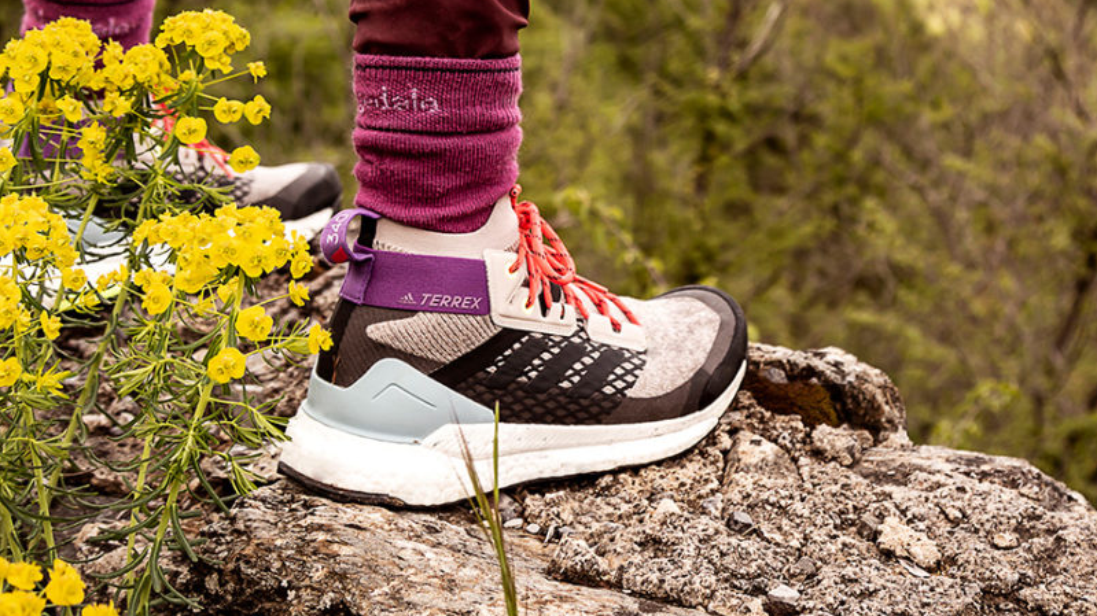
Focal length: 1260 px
More than 60 inches between the camera and the sock cuff at pixel (437, 95)? (Y/N)
N
depth of the rubber outsole at pixel (472, 443)
31.2 inches, roughly.
How far back from the lens is the light blue heel panel at pixel (391, 404)?
Close to 30.6 inches.
Can you tell how far the hiking shoe at pixel (500, 364) is from the camera?
That's 31.6 inches.
How far does the surface at (430, 158) lie from the point of view of this shot?
Around 29.8 inches.
What's the distance from my viewpoint to the surface at (619, 522)?
About 31.5 inches from the camera.
depth of the surface at (636, 412)
Roughly 32.8 inches from the viewpoint.
How far do you reckon the hiking shoe at pixel (500, 364) is from the light blue heel panel at pixel (391, 404)?
It's about 3.0 inches.
